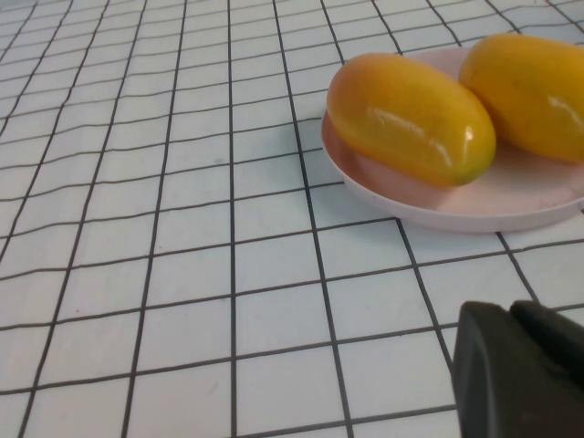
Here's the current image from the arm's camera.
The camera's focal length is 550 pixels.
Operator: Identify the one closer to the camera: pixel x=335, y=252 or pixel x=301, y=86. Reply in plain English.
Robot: Between pixel x=301, y=86 and pixel x=335, y=252, the nearer to the camera turns out to be pixel x=335, y=252.
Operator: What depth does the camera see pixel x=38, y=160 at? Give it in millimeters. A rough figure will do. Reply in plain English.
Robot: The range from the camera to pixel x=38, y=160 is 417 millimeters.
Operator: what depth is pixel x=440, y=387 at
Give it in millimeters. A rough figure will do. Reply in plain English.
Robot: The range from the camera to pixel x=440, y=387 is 230 millimeters.
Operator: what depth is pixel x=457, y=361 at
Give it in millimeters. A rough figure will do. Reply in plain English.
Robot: The camera is separated from pixel x=457, y=361 by 113 millimeters.
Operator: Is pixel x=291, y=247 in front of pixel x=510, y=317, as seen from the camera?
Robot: no
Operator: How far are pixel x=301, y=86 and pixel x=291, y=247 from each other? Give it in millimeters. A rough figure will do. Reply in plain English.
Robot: Between pixel x=301, y=86 and pixel x=291, y=247, the distance is 184 millimeters.
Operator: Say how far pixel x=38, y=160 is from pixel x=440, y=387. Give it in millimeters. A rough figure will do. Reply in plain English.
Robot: The vector from pixel x=38, y=160 to pixel x=440, y=387 has a length of 334 millimeters.
